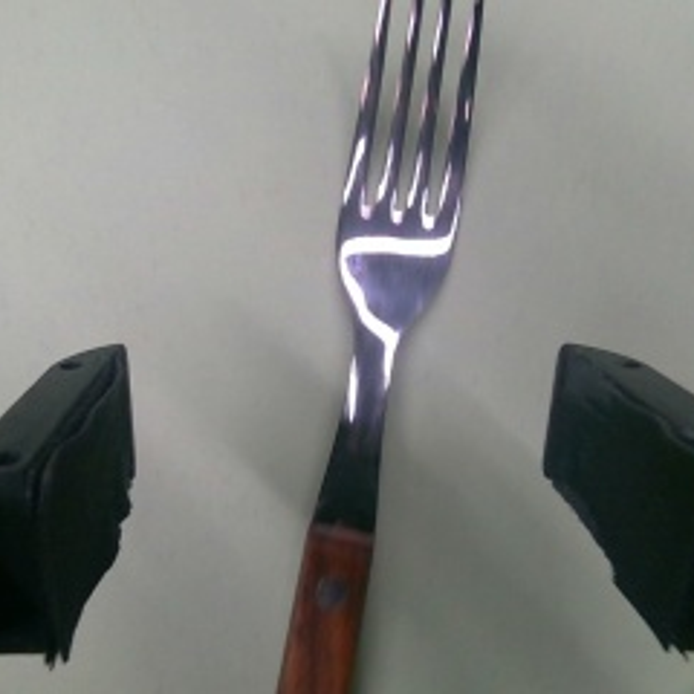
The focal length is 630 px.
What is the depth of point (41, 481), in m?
0.064
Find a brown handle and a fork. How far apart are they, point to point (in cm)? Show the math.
Brown handle: pixel (333, 571), depth ≈ 12.9 cm
Fork: pixel (394, 226), depth ≈ 13.6 cm
Offset in the image plane ≈ 7.3 cm
Depth offset = 13.6 - 12.9 = 0.7 cm
Distance = √(offset in the image plane² + depth offset²) = √(7.3² + 0.7²) = 7.3 cm
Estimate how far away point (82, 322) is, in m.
0.145
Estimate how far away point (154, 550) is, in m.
0.138
